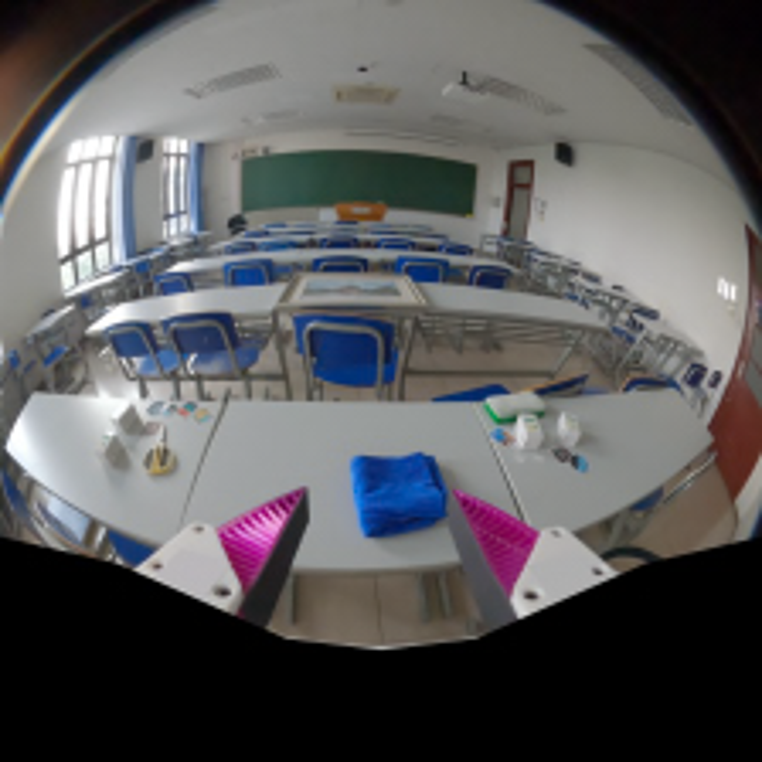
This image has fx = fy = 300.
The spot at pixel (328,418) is 0.0 cm above the tabletop.
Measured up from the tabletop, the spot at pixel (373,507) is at 4.8 cm.
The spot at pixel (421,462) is 3.5 cm above the tabletop.
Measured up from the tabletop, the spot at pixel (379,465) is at 2.8 cm.
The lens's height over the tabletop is 44.8 cm.
